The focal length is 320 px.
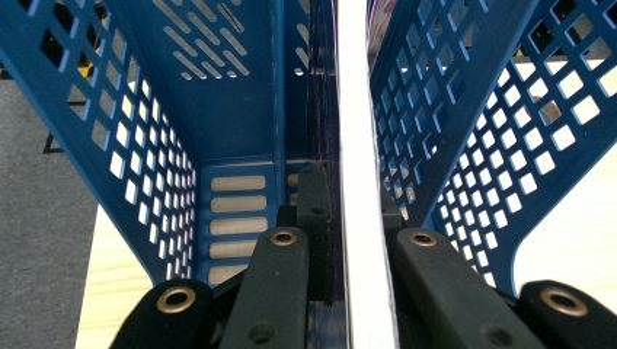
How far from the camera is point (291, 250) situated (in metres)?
0.07

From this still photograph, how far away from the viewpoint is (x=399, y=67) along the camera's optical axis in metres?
0.21

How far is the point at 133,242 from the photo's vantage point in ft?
0.56

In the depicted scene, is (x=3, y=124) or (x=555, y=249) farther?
(x=3, y=124)

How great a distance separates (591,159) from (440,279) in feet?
0.56

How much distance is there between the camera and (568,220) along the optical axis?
0.36m

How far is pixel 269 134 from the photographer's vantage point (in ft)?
1.03

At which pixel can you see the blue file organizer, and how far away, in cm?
(240,202), 33.7 cm

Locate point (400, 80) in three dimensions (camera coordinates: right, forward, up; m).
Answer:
(0.061, 0.207, 0.062)

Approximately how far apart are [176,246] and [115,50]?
0.477ft

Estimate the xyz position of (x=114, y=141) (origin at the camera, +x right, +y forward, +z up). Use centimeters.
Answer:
(-9.7, 15.6, 1.6)

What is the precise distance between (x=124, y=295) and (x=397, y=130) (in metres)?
0.28

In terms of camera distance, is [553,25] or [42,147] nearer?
[553,25]

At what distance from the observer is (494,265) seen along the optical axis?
0.25 m

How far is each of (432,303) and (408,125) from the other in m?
0.16

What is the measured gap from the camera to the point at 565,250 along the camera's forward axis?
33.9cm

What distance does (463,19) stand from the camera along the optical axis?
0.453ft

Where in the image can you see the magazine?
[357, 181]

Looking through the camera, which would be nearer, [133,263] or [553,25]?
[553,25]
